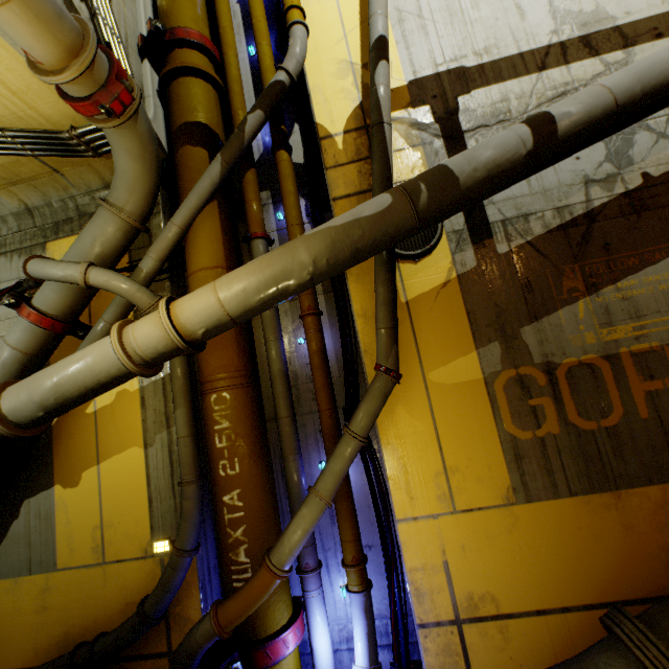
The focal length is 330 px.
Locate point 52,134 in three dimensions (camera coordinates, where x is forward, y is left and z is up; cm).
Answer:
(396, 334, 237)

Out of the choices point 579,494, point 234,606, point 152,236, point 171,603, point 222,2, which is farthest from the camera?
point 222,2

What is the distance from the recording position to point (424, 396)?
394 centimetres

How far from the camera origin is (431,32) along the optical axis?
15.3 feet

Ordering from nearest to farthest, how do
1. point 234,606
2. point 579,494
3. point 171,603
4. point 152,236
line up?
1. point 234,606
2. point 579,494
3. point 171,603
4. point 152,236

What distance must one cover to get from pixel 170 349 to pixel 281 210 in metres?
2.81

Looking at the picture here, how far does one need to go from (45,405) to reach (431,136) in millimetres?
5414

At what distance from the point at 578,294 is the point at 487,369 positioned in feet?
4.48

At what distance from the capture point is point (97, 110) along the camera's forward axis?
3.20 meters

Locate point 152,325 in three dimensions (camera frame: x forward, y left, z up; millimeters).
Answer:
(3203, 1747, 85)

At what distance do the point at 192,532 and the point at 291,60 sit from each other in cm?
602

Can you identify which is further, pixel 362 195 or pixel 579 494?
pixel 362 195

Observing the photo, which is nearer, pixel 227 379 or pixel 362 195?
pixel 227 379

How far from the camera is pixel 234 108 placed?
16.3 feet

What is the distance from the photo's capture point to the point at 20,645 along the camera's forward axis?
4137 millimetres

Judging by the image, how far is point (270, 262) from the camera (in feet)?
10.3

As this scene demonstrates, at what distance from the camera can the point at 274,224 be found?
504 centimetres

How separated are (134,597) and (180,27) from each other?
25.1 feet

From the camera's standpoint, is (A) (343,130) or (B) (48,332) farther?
(A) (343,130)

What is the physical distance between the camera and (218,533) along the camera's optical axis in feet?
12.6

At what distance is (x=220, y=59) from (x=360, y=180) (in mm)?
3241

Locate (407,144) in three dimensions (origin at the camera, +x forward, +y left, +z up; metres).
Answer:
(4.45, -0.97, 2.53)

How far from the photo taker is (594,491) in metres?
3.56
